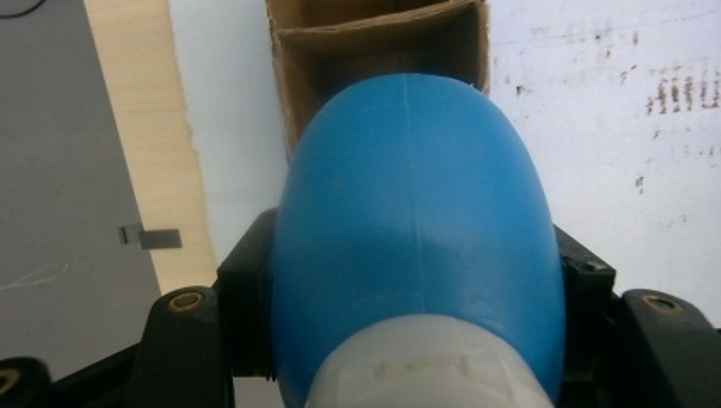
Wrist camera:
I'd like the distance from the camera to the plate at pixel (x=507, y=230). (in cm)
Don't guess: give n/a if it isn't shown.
n/a
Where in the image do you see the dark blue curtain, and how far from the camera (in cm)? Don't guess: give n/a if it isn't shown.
n/a
Determine whether the bottle at pixel (x=412, y=230) is located at a distance greater than 9 centimetres from the camera. Don't guess: give n/a if it isn't shown.
No.
Quick one: depth of the spot at pixel (x=575, y=198) in cm?
35
